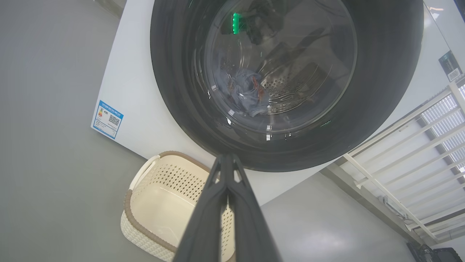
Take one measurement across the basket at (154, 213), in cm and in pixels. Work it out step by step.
True span ≈ 24.1 cm
Edge pixels: (140, 247), (180, 153)
Apparent span = √((180 - 140)² + (247 - 153)²) = 102 px
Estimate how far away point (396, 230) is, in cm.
176.9
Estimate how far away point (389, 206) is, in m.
1.701
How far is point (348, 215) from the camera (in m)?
1.395
